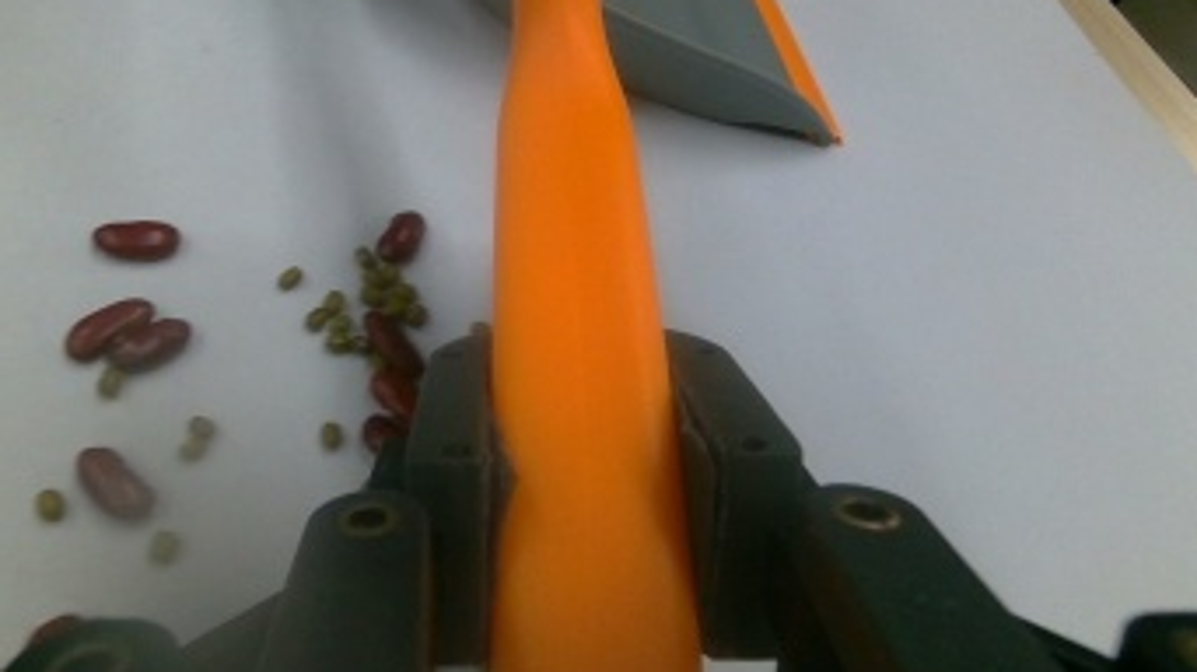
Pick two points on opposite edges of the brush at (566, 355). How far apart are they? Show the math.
Physical size ≈ 2.1 cm
Endpoints: (493, 358), (667, 351)
Apparent size = √((667 − 493)² + (358 − 351)²) = 174 px
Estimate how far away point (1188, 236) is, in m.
0.27
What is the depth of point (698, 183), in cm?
21.6
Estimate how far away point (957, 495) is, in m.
0.18
